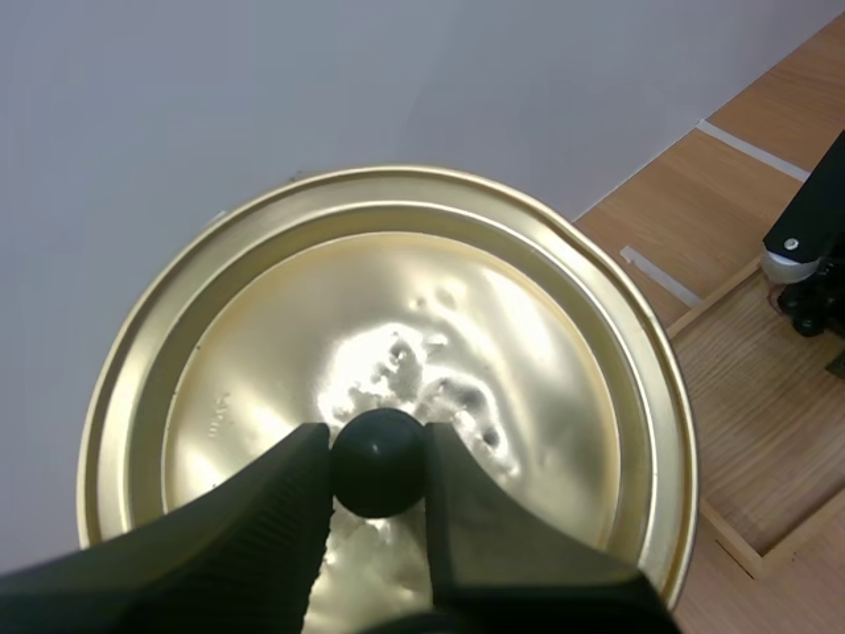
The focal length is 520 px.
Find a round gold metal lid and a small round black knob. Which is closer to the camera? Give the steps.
Round gold metal lid: at (424, 291), depth: about 16.2 cm
Small round black knob: at (376, 452), depth: about 12.0 cm
Depths: 12.0 < 16.2
Closer: small round black knob
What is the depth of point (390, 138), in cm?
32.8
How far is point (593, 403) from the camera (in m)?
0.152
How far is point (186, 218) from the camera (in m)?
0.283
